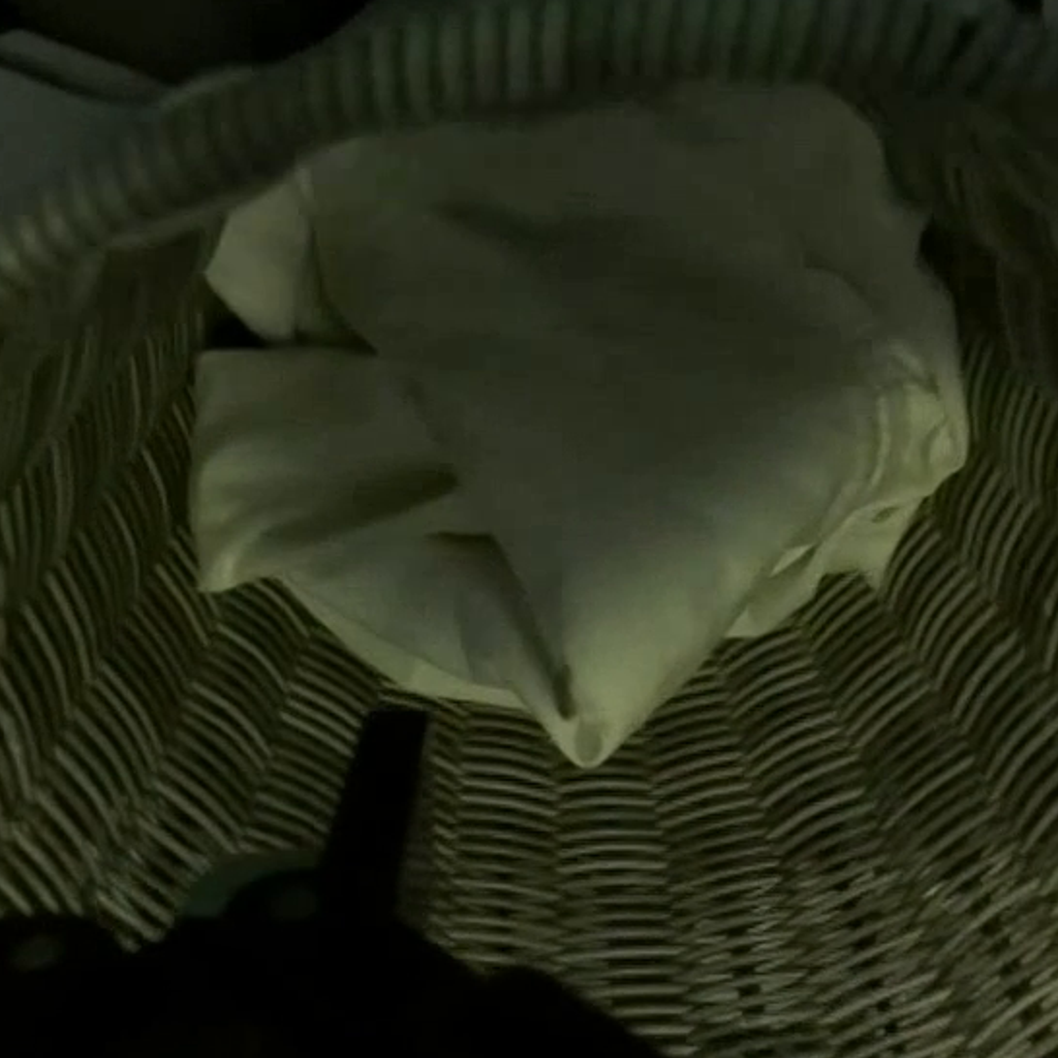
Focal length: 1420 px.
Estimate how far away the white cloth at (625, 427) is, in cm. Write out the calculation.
Physical size ≈ 19.0 cm
Endpoints: (192, 495), (961, 376)
Size in pixels = √((961 - 192)² + (495 - 376)²) = 778 px
Depth = focal length · physical size / size in pixels = 1420 · 19.0 / 778 = 34.7 cm
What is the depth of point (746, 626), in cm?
40.9
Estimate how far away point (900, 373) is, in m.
0.351
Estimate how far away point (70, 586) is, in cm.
30.2
